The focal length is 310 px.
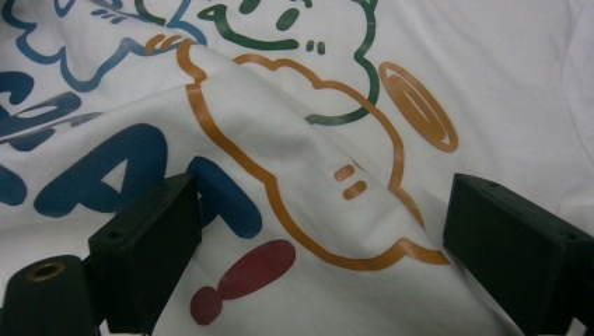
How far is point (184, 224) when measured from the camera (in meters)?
0.080

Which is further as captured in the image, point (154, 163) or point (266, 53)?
point (266, 53)

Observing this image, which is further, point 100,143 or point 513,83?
point 513,83

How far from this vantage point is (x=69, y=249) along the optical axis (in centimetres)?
8.7

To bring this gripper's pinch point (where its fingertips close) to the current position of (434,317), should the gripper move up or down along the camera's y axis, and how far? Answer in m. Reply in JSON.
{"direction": "down", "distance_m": 0.032}

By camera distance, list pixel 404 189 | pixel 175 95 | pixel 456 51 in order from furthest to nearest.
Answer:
pixel 456 51
pixel 404 189
pixel 175 95

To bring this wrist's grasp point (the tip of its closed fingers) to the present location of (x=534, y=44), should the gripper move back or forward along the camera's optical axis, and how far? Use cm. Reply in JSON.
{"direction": "forward", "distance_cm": 2.1}

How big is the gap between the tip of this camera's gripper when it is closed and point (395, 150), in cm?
3.1

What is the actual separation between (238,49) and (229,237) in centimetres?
8.0

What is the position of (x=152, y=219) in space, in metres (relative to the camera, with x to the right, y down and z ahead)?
(-0.032, 0.012, 0.068)

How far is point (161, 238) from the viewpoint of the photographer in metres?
0.071

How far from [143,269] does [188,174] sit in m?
0.029

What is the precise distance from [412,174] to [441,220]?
26mm

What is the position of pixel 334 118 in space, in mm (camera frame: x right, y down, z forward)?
(14, -19, 116)

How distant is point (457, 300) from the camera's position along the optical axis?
78mm

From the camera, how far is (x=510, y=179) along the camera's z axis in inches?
4.24

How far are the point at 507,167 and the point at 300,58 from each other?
9.0 cm

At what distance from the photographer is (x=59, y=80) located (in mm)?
98

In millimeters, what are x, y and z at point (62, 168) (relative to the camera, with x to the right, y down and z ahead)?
(-65, 0, 84)

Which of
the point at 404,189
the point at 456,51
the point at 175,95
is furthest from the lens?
the point at 456,51

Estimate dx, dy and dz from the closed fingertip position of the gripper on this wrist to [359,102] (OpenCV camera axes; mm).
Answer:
(16, -32, 7)

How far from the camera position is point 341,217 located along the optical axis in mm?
93

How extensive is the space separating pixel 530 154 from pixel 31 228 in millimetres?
167

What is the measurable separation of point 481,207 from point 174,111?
85 millimetres

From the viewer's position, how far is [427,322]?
79 millimetres

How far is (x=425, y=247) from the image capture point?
8.4cm

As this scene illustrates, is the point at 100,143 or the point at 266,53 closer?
the point at 100,143
